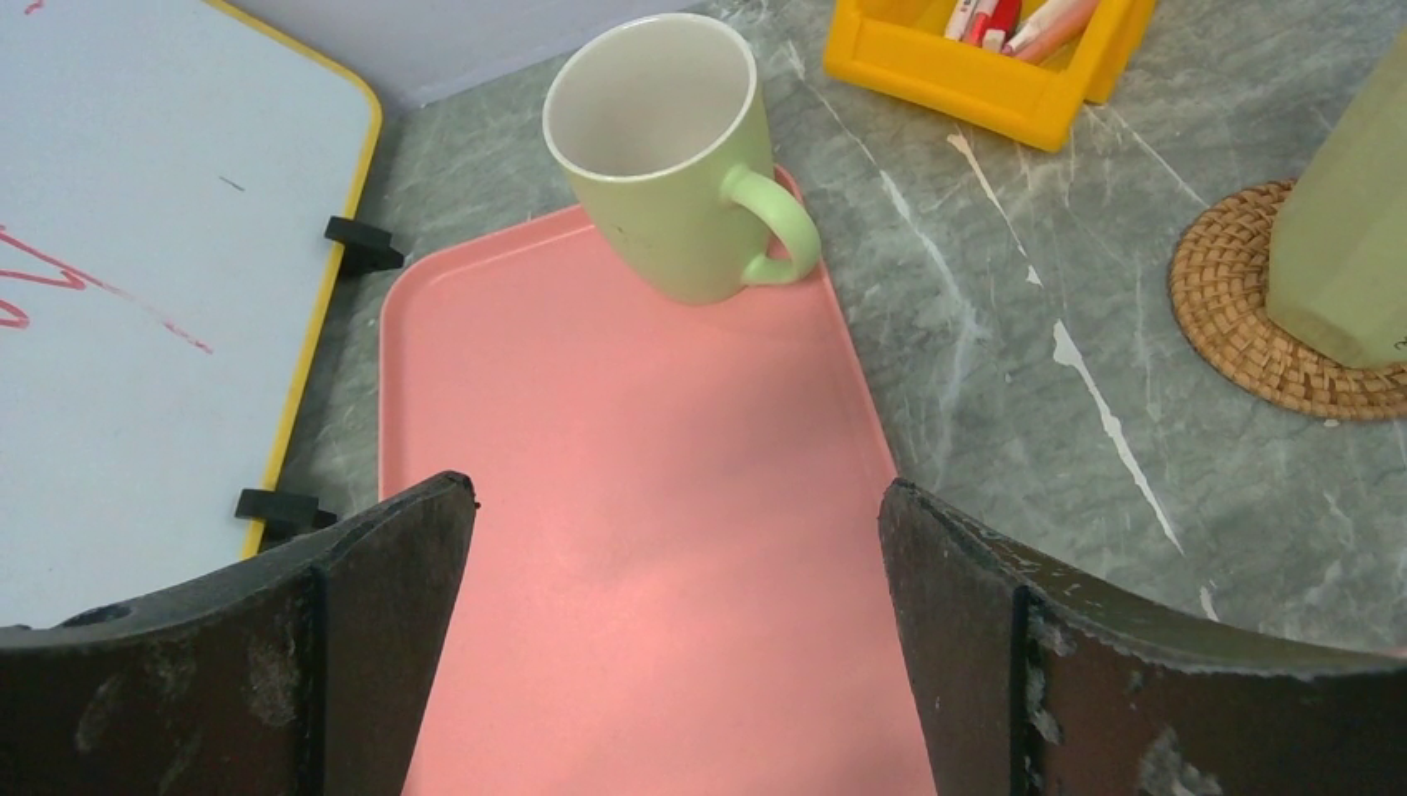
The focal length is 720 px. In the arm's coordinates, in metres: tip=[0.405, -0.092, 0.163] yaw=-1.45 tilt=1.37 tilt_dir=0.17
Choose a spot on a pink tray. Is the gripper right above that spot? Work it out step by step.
Pink tray: pixel (631, 498)
Where the gripper would land: (768, 618)
Gap right in the picture ~ -0.057 m
Gap up in the picture ~ 0.051 m
Picture right, in the arm's axes = (cos(yaw), sin(yaw)) = (cos(-1.45), sin(-1.45)) = (0.121, -0.993)
Picture up, in the arm's axes = (-sin(yaw), cos(yaw)) = (0.993, 0.121)
Move = gap right * picture right + gap up * picture up = -0.057 * (0.121, -0.993) + 0.051 * (0.993, 0.121) = (0.044, 0.063) m
Target = tip + move = (0.405, -0.092) + (0.044, 0.063) = (0.449, -0.029) m
Distance to move = sqrt(0.044**2 + 0.063**2) = 0.077 m
Lined up (within 0.02 m)? 0.077 >= 0.02, so no
